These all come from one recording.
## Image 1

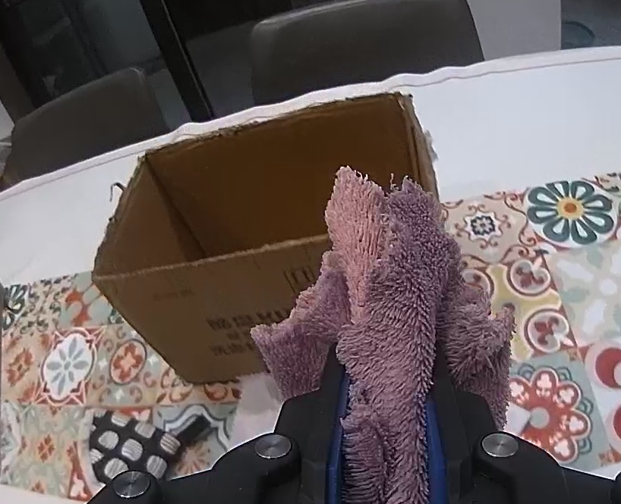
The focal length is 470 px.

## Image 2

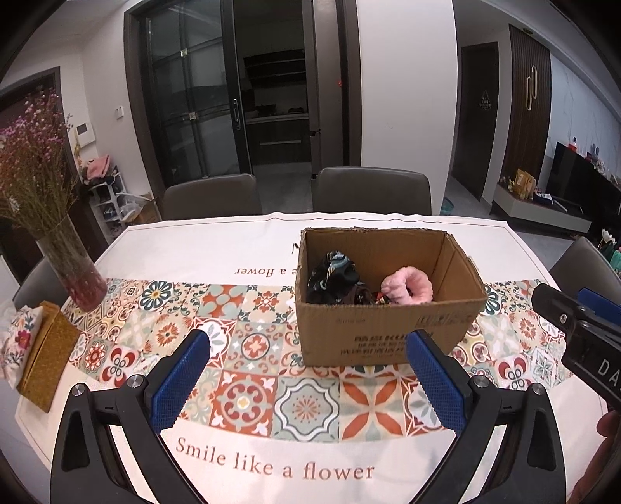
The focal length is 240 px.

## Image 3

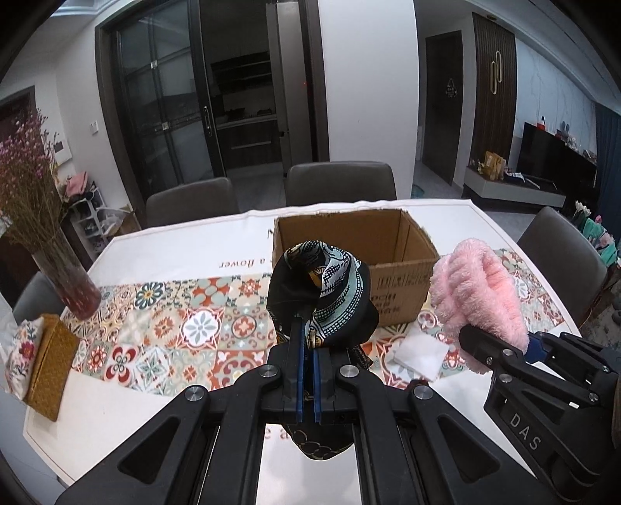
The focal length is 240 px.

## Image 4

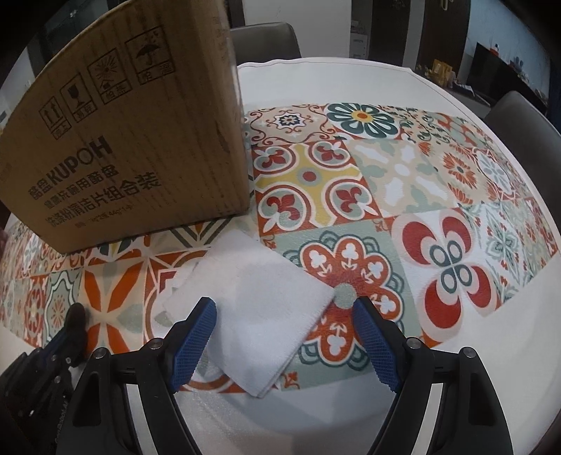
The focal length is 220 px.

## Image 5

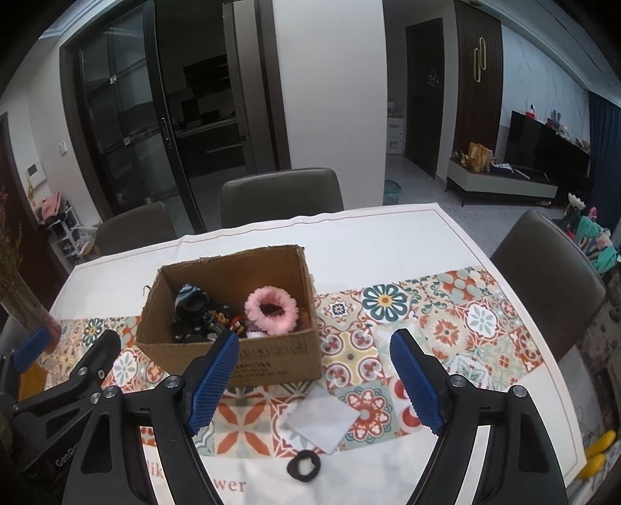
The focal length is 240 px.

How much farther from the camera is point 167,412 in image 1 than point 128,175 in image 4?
298 mm

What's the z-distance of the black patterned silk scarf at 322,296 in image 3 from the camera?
95 mm

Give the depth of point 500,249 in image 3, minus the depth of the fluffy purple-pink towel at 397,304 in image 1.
418 mm

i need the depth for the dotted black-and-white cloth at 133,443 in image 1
344 mm

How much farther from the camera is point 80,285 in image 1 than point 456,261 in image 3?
426 mm

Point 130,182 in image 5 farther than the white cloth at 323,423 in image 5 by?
1046 mm

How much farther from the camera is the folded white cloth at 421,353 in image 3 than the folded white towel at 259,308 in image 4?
227 mm

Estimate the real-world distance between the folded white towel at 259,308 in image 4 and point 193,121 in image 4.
106 mm

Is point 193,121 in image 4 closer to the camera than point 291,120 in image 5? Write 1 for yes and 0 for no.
1

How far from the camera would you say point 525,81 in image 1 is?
585 mm

